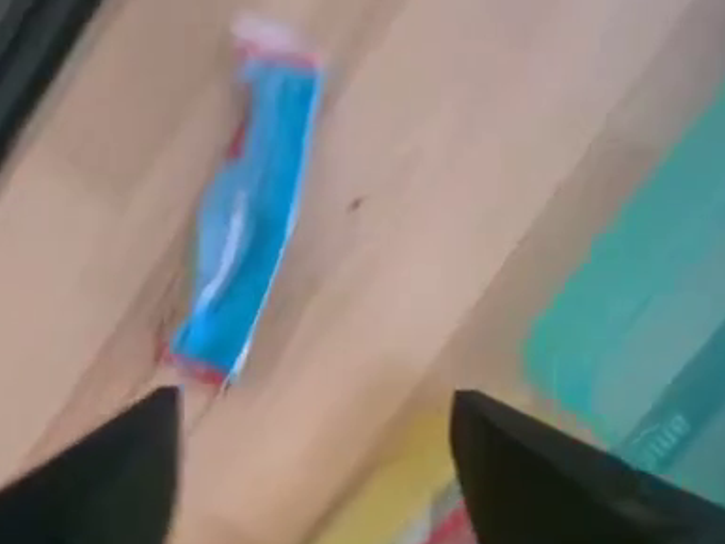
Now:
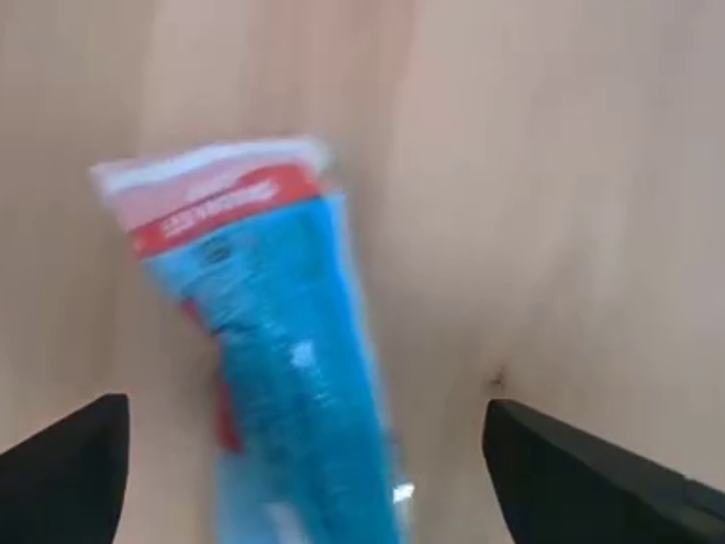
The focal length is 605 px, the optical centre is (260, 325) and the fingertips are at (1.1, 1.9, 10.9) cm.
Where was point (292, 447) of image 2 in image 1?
[265, 168]
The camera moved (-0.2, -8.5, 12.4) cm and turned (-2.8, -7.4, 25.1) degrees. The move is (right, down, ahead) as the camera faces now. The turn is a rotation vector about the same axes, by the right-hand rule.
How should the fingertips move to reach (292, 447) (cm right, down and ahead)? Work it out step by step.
Same point in image 1: (265, 168)
Lens distortion: small
Corrected for the turn = (265, 168) rotated by (2.8, 7.4, -25.1) degrees = (267, 133)
Parallax in y = 133 - 447 = -314 px
Pixels from centre = 133 - 325 = -192 px
Depth = (focal length * move down - pixels from centre * move ahead) / parallax = (605 * (-8.5) - (-192) * 12.4) / (-314) = (-5142.5 - (-2380.8)) / (-314) = -2761.7 / (-314) = 8.8 cm
Right of the camera = (x - centre x) * depth / focal length = (292 - 260) * 8.8 / 605 = 0.5 cm
Down from the camera = (y - centre y) * depth / focal length = (447 - 325) * 8.8 / 605 = 1.8 cm
Offset = (right, down, depth) - fingertips = (0.5, 1.8, 8.8) - (1.1, 1.9, 10.9) = (-0.6, -0.1, -2.1) cm
Between the fingers? yes
